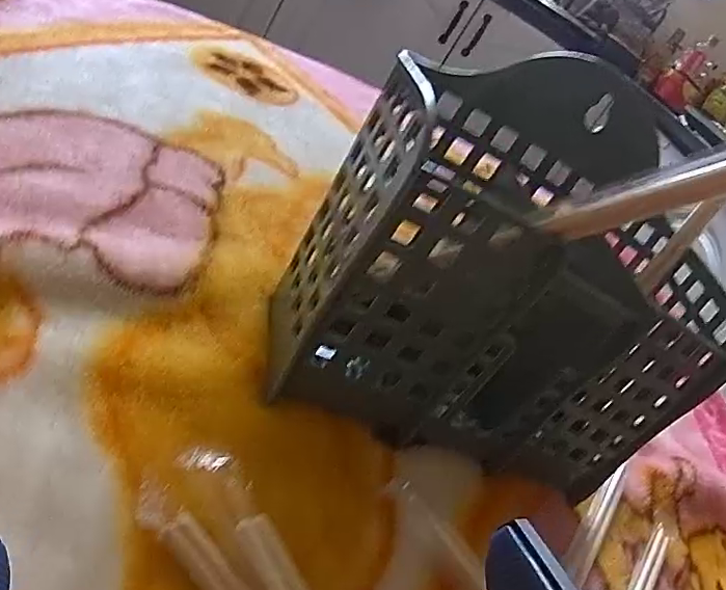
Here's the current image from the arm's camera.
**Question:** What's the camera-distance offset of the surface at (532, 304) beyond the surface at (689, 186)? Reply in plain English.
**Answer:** Relative to the camera, the surface at (532, 304) is deeper than the surface at (689, 186) by 4.2 centimetres.

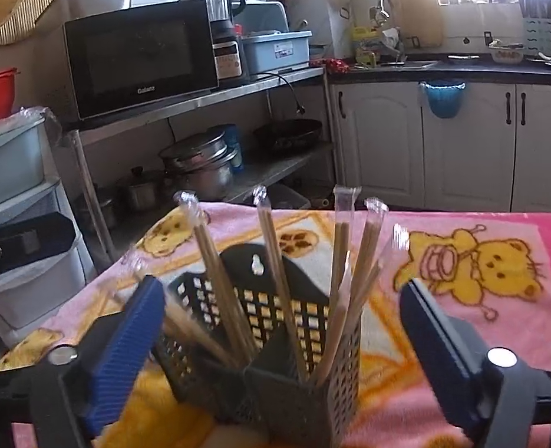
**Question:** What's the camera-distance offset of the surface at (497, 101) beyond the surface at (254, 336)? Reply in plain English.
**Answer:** Relative to the camera, the surface at (497, 101) is deeper than the surface at (254, 336) by 82.5 centimetres.

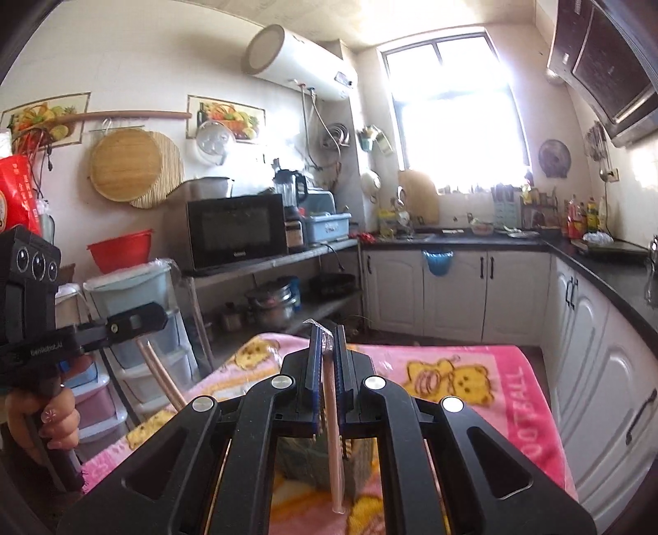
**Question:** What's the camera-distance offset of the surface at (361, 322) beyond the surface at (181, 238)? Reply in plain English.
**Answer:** Relative to the camera, the surface at (361, 322) is deeper than the surface at (181, 238) by 89.7 centimetres.

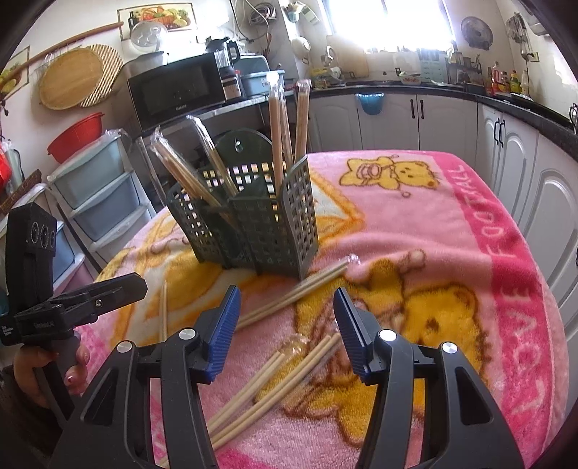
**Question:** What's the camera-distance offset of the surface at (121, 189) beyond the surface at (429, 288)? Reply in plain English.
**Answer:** Relative to the camera, the surface at (121, 189) is deeper than the surface at (429, 288) by 47.9 centimetres.

